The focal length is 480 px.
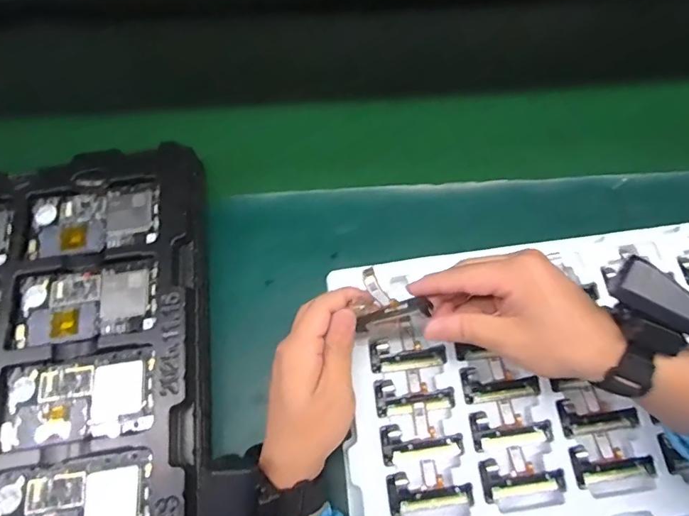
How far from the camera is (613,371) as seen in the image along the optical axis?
309 mm

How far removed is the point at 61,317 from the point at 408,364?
1.034ft

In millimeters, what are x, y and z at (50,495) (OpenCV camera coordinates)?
(-230, 185, 409)

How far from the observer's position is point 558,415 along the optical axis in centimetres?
40.8

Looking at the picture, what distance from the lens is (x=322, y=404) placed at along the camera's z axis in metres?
0.357

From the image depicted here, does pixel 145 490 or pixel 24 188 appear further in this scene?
pixel 24 188

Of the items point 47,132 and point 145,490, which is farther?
point 47,132

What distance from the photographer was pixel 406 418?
0.433 meters

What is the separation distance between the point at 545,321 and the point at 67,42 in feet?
2.038

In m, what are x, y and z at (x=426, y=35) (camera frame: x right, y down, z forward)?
(0.109, -0.295, 0.612)

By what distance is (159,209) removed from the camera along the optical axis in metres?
0.485

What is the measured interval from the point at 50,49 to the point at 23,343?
360 mm

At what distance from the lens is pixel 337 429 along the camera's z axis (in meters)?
0.363

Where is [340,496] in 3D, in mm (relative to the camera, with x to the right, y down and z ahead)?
(-2, 197, 415)

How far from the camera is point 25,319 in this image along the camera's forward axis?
45.9cm

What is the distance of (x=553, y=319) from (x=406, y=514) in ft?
0.692

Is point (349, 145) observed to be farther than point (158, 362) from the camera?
Yes

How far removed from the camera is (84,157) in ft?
1.662

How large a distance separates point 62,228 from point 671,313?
0.520 metres

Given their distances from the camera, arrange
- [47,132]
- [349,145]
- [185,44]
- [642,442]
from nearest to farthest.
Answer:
[642,442] → [47,132] → [185,44] → [349,145]

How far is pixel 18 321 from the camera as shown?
0.459 m

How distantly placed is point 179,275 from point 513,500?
0.350 m

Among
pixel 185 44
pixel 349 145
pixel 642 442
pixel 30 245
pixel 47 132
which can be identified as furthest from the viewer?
pixel 349 145
